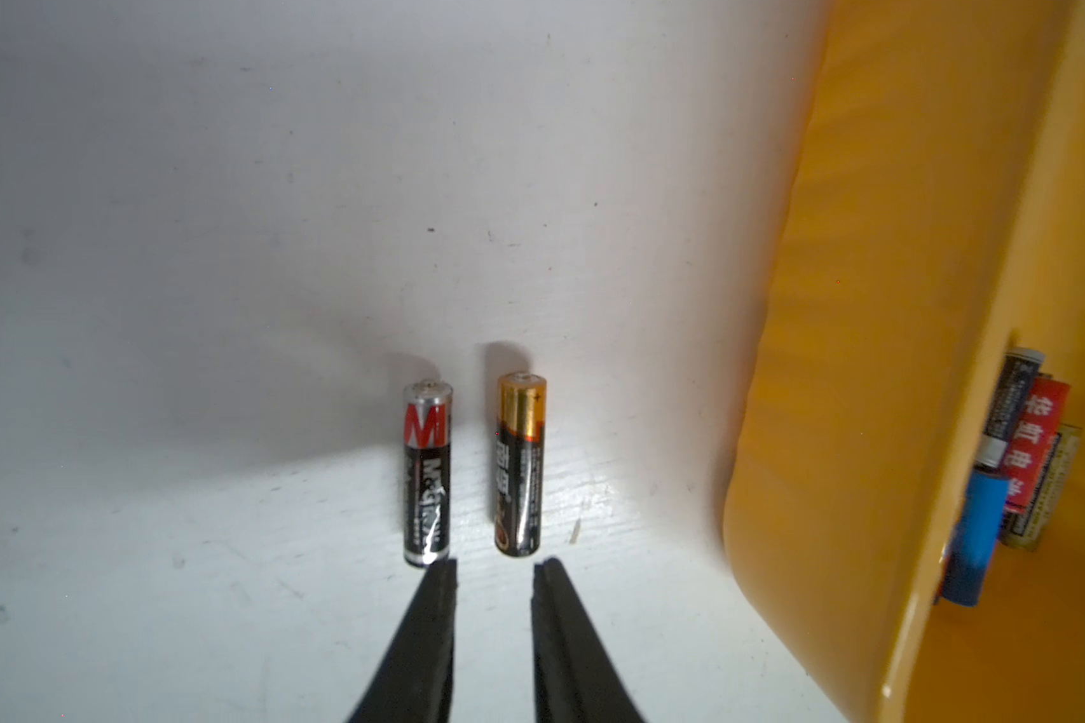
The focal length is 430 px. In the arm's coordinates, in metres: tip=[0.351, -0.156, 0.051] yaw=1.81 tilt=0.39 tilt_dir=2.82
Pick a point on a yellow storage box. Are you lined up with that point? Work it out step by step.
Yellow storage box: pixel (851, 356)
Where the gripper would land: (472, 492)
Offset right in the image ≈ 0.085 m
Offset up in the image ≈ 0.043 m
Image right, in the arm's axes = (cos(yaw), sin(yaw)) = (cos(1.81), sin(1.81)) = (-0.237, 0.972)
Image up, in the arm's axes = (-sin(yaw), cos(yaw)) = (-0.972, -0.237)
Move = offset right · image right + offset up · image up = 0.085 · (-0.237, 0.972) + 0.043 · (-0.972, -0.237) = (-0.062, 0.072) m
New position = tip + move = (0.351, -0.156) + (-0.062, 0.072) = (0.289, -0.084) m
Length of the move = √((-0.062)² + 0.072²) = 0.095 m
Lined up (within 0.02 m)? 0.095 ≥ 0.02, so no
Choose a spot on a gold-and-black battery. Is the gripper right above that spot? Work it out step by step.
Gold-and-black battery: pixel (518, 466)
Where the gripper would land: (472, 492)
Offset right in the image ≈ 0.011 m
Offset up in the image ≈ 0.012 m
Image right, in the arm's axes = (cos(yaw), sin(yaw)) = (cos(1.81), sin(1.81)) = (-0.237, 0.972)
Image up, in the arm's axes = (-sin(yaw), cos(yaw)) = (-0.972, -0.237)
Move = offset right · image right + offset up · image up = 0.011 · (-0.237, 0.972) + 0.012 · (-0.972, -0.237) = (-0.014, 0.008) m
New position = tip + move = (0.351, -0.156) + (-0.014, 0.008) = (0.337, -0.148) m
Length of the move = √((-0.014)² + 0.008²) = 0.016 m
Lined up (within 0.02 m)? 0.016 < 0.02, so yes
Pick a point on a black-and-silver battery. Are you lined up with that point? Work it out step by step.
Black-and-silver battery: pixel (426, 482)
Where the gripper would land: (472, 492)
Offset right in the image ≈ -0.014 m
Offset up in the image ≈ 0.010 m
Image right, in the arm's axes = (cos(yaw), sin(yaw)) = (cos(1.81), sin(1.81)) = (-0.237, 0.972)
Image up, in the arm's axes = (-sin(yaw), cos(yaw)) = (-0.972, -0.237)
Move = offset right · image right + offset up · image up = -0.014 · (-0.237, 0.972) + 0.010 · (-0.972, -0.237) = (-0.006, -0.016) m
New position = tip + move = (0.351, -0.156) + (-0.006, -0.016) = (0.345, -0.172) m
Length of the move = √((-0.006)² + (-0.016)²) = 0.017 m
Lined up (within 0.02 m)? 0.017 < 0.02, so yes
